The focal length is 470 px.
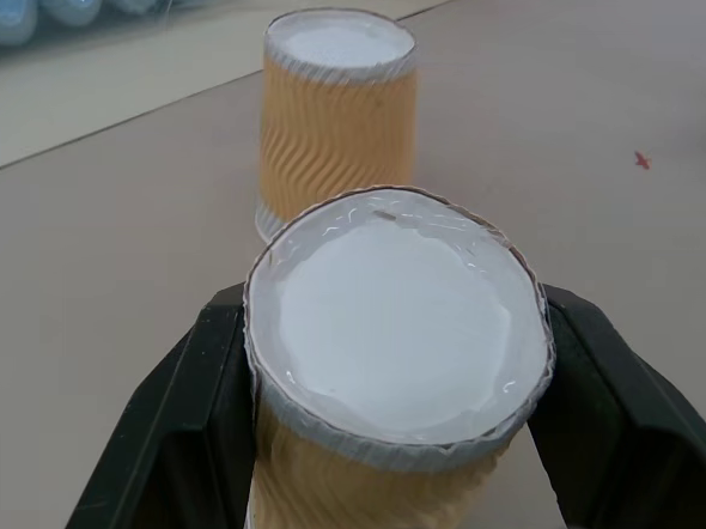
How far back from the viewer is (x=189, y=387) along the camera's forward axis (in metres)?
0.065

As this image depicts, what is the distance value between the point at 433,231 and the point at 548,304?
2.4 cm

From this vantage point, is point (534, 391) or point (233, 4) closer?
point (534, 391)

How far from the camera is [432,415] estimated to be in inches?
2.58

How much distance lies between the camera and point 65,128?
0.840 feet

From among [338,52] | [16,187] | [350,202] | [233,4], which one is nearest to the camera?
[350,202]

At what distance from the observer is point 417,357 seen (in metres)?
0.072

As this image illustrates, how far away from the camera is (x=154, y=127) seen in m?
0.262

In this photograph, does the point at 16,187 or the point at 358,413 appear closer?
the point at 358,413

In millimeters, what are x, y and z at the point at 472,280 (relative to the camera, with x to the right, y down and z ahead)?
(20, 3, 81)

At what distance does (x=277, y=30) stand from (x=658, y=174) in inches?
8.50

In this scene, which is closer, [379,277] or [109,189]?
[379,277]

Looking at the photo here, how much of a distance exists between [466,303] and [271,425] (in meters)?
0.037

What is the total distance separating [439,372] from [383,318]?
12 mm

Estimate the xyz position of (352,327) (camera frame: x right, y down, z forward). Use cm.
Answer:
(0.0, 1.0, 7.5)

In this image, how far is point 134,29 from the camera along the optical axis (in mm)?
344

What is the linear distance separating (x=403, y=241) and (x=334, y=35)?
0.107 meters

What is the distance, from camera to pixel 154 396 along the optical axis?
0.064 m

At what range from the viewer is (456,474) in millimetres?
67

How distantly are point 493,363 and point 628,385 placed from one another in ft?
0.059

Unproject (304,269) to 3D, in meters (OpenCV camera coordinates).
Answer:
(-0.008, 0.001, 0.081)

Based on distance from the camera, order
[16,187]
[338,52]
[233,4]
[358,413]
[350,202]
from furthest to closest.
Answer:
1. [233,4]
2. [16,187]
3. [338,52]
4. [350,202]
5. [358,413]

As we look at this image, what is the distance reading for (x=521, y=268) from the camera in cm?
8.3
